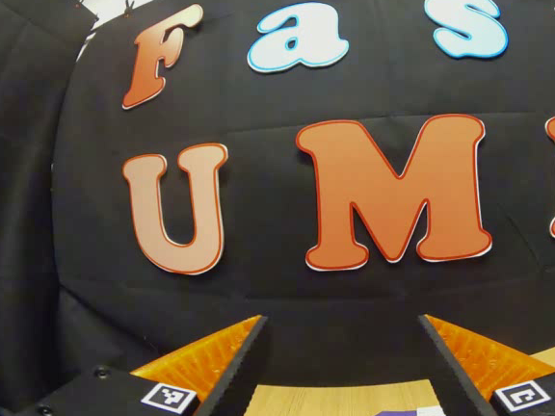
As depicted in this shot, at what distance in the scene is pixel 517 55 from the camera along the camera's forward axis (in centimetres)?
47.0

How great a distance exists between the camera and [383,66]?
57.6cm

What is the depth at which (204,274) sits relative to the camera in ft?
2.355

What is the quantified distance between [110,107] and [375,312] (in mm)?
966

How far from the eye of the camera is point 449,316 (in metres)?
0.576

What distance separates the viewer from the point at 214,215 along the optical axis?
69.6 cm

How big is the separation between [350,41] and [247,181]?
0.432 meters

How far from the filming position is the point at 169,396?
75 millimetres

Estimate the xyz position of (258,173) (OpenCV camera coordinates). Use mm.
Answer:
(-42, -83, 661)

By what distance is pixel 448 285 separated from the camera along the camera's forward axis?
0.571 m

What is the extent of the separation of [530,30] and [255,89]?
72.9 cm

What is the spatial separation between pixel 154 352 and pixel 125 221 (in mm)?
449

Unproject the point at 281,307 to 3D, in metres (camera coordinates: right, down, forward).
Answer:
(0.002, 0.258, 0.674)

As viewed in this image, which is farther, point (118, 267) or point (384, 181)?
point (118, 267)

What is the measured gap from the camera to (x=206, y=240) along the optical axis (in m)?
0.709

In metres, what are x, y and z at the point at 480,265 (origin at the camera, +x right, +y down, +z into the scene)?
(0.427, 0.151, 0.548)

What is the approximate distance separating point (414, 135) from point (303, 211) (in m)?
0.294

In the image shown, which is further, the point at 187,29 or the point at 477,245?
the point at 187,29

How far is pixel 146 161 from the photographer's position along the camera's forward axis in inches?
29.50

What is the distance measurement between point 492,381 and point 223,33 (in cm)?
89.4
